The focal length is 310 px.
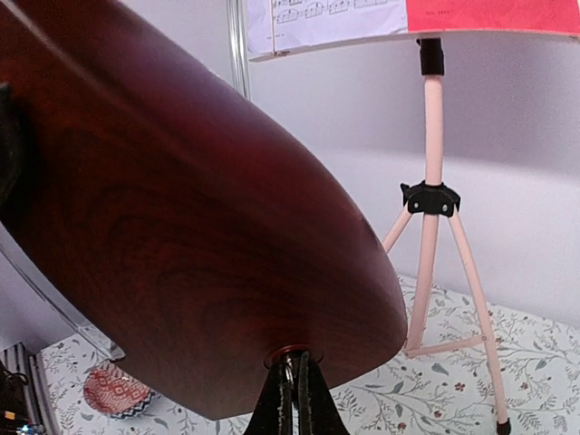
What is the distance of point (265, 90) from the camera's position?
2.511ft

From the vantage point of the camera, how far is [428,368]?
1.313ft

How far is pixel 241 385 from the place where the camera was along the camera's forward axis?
0.323ft

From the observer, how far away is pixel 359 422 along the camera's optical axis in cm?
33.4

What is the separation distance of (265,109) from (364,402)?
2.316 feet

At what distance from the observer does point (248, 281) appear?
0.069m

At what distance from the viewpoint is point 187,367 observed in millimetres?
89

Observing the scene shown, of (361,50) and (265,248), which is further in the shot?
(361,50)

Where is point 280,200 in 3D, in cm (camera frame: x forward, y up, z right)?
(6.4, 0.3, -0.2)

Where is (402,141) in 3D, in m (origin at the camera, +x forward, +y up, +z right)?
(0.566, 0.144, 0.218)

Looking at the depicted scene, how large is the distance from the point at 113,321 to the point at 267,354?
0.047 meters

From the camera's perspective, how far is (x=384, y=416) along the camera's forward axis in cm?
33.6

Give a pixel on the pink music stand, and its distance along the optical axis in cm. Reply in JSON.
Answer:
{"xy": [433, 137], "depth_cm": 28.5}

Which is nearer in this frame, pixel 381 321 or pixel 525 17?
pixel 381 321

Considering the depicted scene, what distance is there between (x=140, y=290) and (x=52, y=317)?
71.3 cm

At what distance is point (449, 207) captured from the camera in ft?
0.961

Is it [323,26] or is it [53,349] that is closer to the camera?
[323,26]
